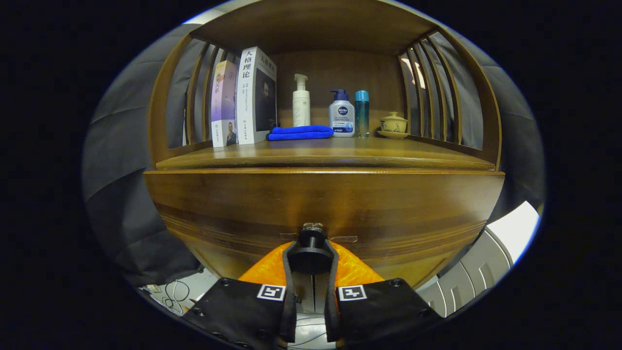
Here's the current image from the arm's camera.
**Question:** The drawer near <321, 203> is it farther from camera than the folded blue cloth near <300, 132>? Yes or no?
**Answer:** no

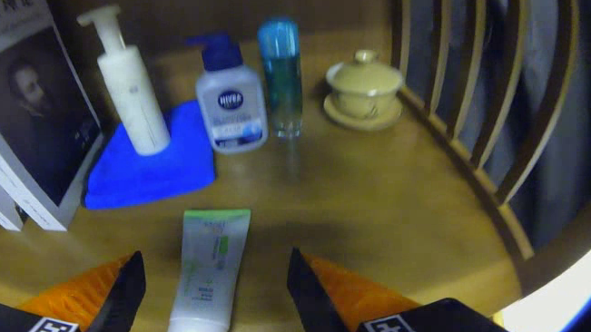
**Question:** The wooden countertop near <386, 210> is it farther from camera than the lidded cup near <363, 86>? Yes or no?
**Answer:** no

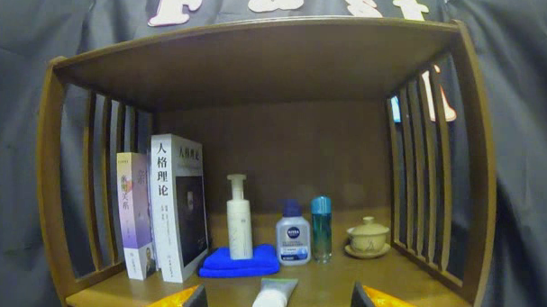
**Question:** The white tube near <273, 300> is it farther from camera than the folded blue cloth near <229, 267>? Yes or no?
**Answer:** no

